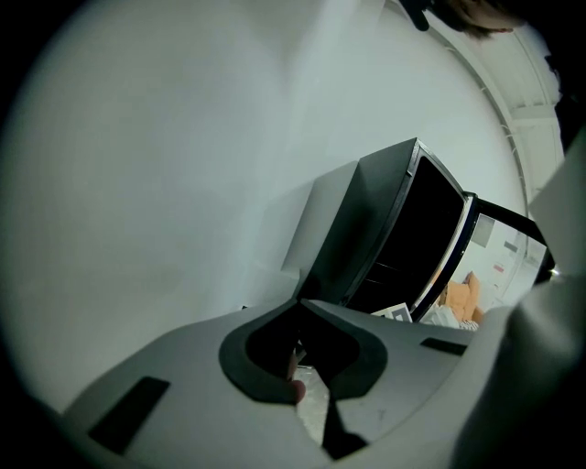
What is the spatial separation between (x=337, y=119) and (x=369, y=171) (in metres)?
0.273

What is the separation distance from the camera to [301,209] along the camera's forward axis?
0.590 m

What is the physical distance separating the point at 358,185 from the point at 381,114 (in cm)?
44.9

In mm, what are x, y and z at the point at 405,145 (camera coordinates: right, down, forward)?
(313, -250, 296)

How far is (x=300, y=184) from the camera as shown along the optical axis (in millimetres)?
560

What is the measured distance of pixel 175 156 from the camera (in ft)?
0.500

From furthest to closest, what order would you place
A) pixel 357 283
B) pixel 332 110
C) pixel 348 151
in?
pixel 348 151, pixel 332 110, pixel 357 283

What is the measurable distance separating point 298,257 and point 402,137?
2.883 feet

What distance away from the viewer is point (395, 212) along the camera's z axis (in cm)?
31.7

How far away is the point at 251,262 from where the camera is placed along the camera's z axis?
0.646 metres

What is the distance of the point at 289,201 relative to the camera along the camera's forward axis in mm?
579

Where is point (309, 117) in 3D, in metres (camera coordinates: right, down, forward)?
(0.058, -0.478, 0.478)

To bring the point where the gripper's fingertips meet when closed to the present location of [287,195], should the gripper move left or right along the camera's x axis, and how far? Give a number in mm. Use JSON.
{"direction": "left", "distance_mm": 46}

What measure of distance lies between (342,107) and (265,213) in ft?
2.060

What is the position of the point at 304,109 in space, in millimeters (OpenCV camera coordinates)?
(35, -511, 463)

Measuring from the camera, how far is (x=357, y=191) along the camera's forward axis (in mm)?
524

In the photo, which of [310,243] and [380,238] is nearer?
[380,238]

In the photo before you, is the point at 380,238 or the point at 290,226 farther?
the point at 290,226

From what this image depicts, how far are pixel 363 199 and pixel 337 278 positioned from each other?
300 mm

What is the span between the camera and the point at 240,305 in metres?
0.697

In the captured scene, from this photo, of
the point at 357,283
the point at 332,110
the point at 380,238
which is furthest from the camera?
the point at 332,110

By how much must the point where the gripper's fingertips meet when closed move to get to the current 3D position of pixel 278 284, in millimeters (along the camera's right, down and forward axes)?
(-97, 216, 572)

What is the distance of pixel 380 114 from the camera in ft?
1.684

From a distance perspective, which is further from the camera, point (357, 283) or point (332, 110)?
point (332, 110)

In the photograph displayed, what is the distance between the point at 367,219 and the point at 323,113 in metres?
0.482

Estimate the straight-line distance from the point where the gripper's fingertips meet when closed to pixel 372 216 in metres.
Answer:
0.369

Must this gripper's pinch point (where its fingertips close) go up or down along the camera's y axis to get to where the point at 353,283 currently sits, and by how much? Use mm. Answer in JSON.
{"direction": "down", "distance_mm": 100}
